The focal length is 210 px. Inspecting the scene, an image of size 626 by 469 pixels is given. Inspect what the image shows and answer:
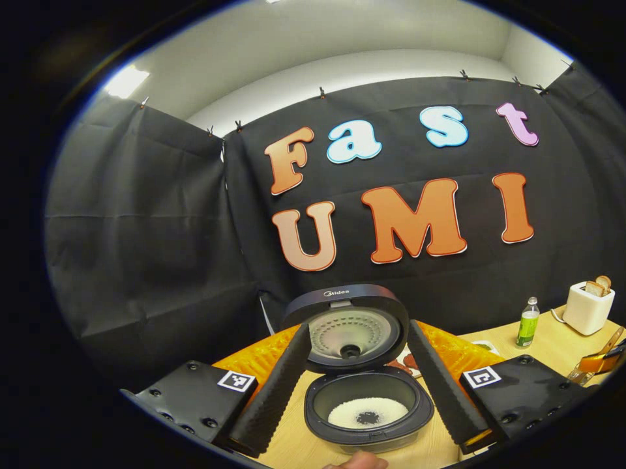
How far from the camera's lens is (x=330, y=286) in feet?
2.774

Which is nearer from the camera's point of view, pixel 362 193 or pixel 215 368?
pixel 215 368

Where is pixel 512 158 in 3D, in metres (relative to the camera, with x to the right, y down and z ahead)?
(0.714, -0.337, 0.451)

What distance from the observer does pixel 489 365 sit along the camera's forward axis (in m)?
0.056

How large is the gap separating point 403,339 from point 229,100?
78.31 inches

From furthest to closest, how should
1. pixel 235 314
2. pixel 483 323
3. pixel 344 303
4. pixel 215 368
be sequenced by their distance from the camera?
pixel 235 314, pixel 483 323, pixel 344 303, pixel 215 368

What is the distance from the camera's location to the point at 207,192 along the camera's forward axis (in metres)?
0.976

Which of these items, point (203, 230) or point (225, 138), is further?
point (225, 138)

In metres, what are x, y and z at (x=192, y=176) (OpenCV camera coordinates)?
(-0.629, -0.327, 0.894)

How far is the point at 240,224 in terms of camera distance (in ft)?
3.563

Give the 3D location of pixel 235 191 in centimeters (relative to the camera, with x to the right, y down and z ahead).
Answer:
(-44.7, -26.7, 109.7)

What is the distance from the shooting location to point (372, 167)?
0.749 metres

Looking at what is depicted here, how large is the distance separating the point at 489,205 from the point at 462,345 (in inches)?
27.32

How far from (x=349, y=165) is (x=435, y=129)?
39.8 centimetres

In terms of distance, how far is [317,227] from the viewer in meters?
0.863

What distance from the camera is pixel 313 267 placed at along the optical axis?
88.7 cm

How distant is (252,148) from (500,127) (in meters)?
1.249

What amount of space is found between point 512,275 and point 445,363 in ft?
2.370

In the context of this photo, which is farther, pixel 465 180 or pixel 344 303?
pixel 465 180

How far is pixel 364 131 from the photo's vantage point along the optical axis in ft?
2.550

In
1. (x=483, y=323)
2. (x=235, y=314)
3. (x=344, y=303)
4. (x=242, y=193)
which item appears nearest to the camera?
(x=344, y=303)

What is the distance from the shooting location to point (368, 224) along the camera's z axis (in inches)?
29.58

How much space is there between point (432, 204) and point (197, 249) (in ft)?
3.165
